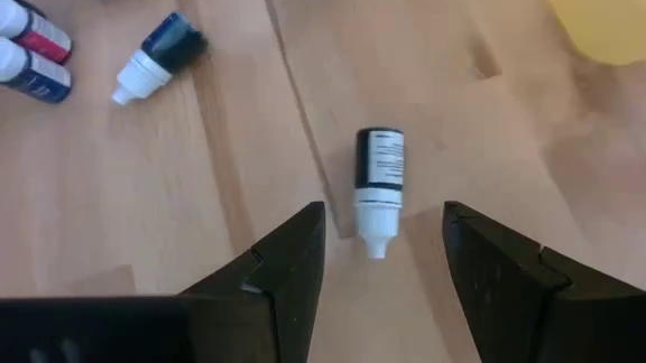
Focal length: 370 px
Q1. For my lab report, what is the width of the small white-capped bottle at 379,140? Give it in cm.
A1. 1.7

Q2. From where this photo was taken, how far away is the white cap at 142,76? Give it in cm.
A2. 15.6

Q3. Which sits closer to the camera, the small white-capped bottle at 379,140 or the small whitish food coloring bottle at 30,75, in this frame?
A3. small white-capped bottle

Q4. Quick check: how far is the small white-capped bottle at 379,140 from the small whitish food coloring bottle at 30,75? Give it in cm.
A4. 15.5

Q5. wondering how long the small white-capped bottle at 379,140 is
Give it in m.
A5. 0.048

